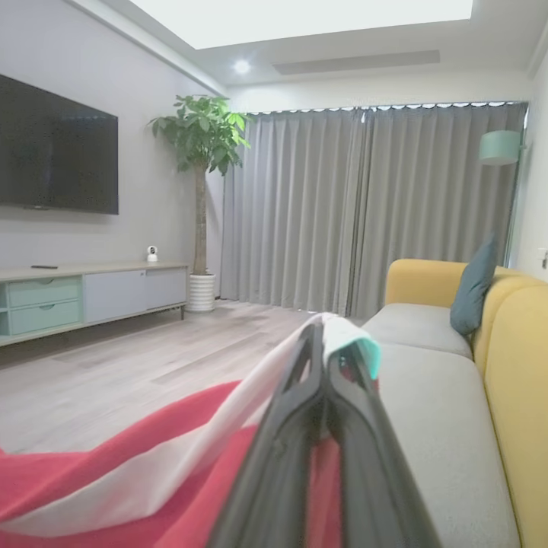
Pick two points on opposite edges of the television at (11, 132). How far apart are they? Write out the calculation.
True span ≈ 73.3 cm
Endpoints: (6, 206), (16, 80)
Span in the image = √((16 - 6)² + (206 - 80)²) = 126 px
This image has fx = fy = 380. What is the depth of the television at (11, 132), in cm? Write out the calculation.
Depth = focal length · true span / span in the image = 380 · 73.3 / 126 = 221.1 cm
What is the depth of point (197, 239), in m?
3.72
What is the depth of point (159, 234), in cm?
339.0
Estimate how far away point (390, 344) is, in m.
1.64
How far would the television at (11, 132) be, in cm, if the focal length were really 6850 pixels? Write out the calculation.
Depth = focal length · true span / span in the image = 6850 · 73.3 / 126 = 3985.0 cm
